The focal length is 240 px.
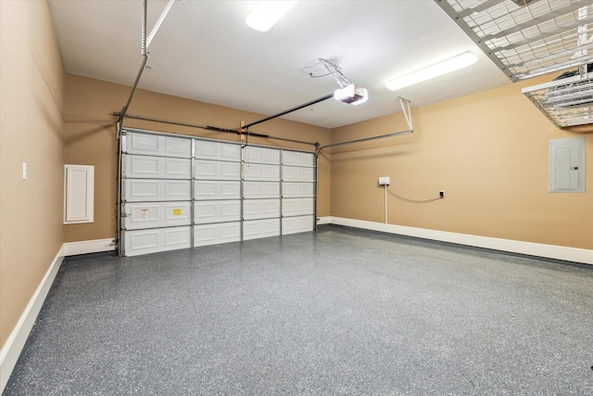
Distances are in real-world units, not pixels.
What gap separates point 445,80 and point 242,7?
3.51 metres

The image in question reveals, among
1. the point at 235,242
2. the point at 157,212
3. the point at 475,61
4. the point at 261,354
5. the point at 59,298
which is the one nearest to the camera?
the point at 261,354

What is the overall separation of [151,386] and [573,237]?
18.6 feet

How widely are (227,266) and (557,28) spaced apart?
395 centimetres

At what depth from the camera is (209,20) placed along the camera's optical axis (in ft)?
8.95

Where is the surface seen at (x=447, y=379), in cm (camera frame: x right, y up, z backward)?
(91, -109, -146)

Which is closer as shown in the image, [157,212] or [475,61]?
[475,61]

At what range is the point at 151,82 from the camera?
14.1 ft

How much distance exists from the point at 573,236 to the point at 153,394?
5646 millimetres

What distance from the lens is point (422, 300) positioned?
100 inches

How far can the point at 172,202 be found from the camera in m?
4.80

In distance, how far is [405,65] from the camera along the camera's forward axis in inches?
146

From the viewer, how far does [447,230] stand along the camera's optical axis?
17.0ft

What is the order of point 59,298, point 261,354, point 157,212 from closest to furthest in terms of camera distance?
point 261,354 < point 59,298 < point 157,212

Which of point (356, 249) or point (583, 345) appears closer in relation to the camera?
point (583, 345)

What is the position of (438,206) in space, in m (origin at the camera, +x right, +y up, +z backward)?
(3.09, -0.18, -5.30)

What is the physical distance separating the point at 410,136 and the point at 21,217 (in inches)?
250

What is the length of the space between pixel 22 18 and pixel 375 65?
380 centimetres

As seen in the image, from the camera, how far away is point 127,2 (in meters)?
2.47

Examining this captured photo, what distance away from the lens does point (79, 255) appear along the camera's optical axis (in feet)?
13.2

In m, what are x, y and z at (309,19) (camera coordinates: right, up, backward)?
(0.14, 1.97, -2.69)

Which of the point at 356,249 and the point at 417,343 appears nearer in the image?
the point at 417,343

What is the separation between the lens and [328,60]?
3598 mm
